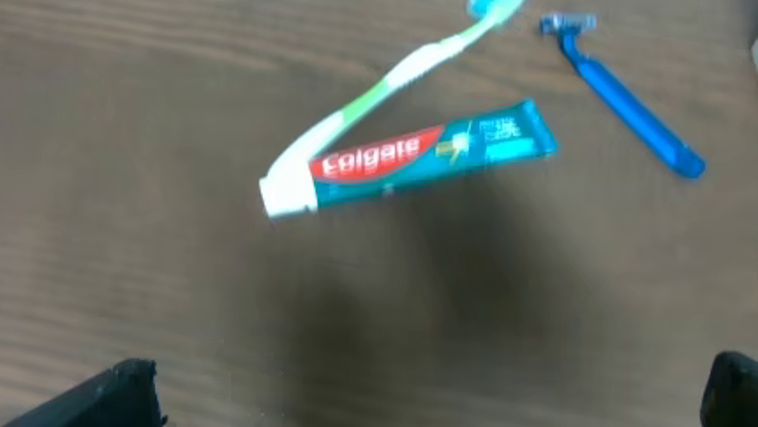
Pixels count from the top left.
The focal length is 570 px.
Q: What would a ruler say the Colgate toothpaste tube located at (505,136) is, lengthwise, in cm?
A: About 14.4 cm
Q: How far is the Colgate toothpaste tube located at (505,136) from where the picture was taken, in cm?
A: About 28.6 cm
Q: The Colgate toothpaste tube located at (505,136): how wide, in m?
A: About 0.025 m
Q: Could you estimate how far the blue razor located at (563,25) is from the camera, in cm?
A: About 31.7 cm
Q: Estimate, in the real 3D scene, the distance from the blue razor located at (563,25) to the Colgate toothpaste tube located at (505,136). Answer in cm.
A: About 8.0 cm
